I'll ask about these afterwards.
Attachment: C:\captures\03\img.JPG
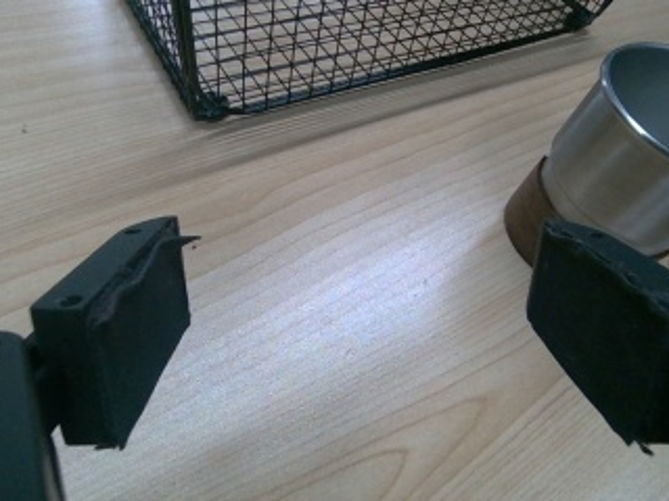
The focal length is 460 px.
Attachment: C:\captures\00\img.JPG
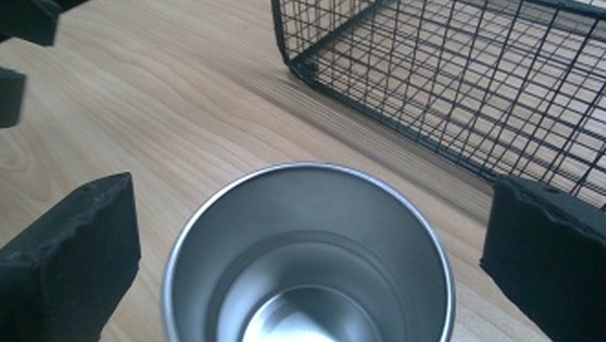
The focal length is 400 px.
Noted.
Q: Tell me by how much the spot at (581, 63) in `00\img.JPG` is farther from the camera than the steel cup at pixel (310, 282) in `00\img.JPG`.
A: It's 11.1 cm farther away.
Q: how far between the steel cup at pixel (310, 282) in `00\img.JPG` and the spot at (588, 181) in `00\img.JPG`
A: Somewhere around 16.4 cm.
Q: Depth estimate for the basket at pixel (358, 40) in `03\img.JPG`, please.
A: It's 29.1 cm away.
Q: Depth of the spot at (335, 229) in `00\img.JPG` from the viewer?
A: The camera is 15.1 cm from the spot at (335, 229) in `00\img.JPG`.
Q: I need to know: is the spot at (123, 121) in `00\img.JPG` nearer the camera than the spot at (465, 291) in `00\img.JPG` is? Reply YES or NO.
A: NO
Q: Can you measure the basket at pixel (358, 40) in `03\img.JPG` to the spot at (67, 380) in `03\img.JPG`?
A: That's roughly 27.7 cm.
